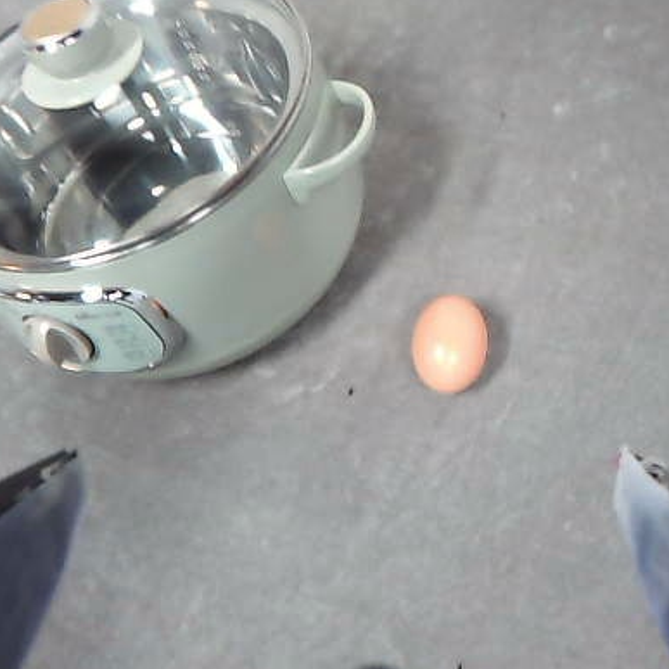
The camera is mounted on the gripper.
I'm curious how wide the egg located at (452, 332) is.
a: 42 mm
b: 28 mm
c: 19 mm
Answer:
a
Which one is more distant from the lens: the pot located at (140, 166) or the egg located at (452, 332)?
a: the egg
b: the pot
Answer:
b
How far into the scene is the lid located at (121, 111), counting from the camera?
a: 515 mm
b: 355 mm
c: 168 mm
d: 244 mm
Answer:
a
